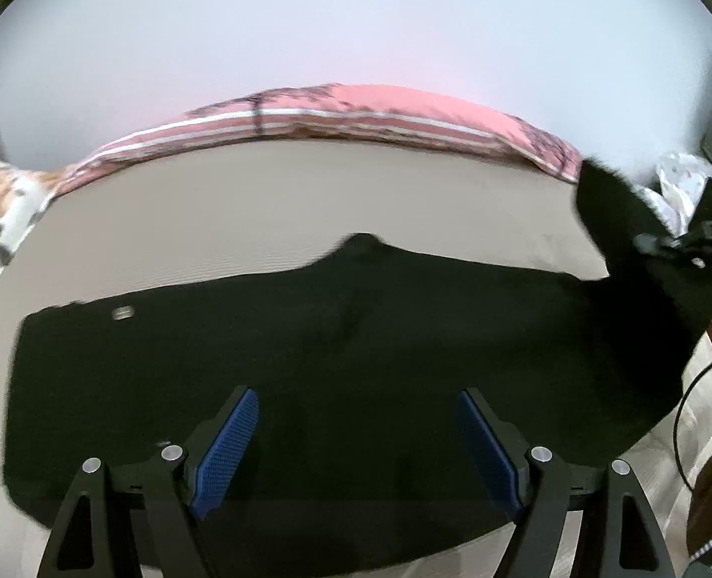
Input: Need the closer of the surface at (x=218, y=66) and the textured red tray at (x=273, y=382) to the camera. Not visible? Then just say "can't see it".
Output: can't see it
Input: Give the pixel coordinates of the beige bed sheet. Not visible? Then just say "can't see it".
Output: (x=254, y=209)
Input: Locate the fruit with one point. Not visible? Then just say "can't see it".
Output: can't see it
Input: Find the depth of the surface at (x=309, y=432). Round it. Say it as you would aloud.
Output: sixteen centimetres
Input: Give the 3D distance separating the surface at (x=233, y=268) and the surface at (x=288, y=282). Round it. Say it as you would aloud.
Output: six centimetres
